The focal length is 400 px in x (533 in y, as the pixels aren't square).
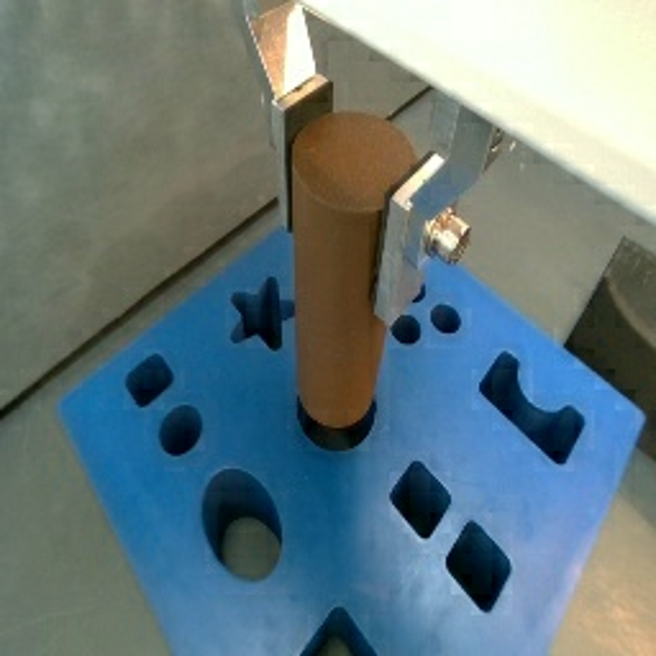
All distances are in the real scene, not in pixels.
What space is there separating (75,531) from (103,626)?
0.156ft

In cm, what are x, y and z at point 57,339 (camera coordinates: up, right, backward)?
(-0.5, -18.6, -28.2)

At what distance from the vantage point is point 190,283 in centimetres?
32.9

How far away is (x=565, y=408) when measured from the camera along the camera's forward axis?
0.719 ft

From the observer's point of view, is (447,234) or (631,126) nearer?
(631,126)

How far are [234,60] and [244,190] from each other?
3.11 inches

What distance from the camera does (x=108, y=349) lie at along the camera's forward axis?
0.973 feet

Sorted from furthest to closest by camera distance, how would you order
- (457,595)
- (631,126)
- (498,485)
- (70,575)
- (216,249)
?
(216,249), (70,575), (498,485), (457,595), (631,126)

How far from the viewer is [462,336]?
0.241m

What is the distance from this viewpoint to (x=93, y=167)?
0.277 metres

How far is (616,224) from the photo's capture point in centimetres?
37.1

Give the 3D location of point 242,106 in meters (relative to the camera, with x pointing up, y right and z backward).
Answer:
(0.143, -0.066, -0.340)

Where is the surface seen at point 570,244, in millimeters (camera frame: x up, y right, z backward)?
(58, 224, -356)

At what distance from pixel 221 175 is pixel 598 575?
0.336 m

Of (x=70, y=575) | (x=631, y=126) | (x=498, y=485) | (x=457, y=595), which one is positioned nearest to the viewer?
(x=631, y=126)

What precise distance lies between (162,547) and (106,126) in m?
0.218

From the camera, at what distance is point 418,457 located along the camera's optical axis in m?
0.204

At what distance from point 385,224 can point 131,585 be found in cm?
20.5

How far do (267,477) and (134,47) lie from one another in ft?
0.789

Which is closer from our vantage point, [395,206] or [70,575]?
[395,206]

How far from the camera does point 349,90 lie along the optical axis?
1.333 feet

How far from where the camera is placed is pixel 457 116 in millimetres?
97

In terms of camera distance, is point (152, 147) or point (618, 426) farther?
point (152, 147)
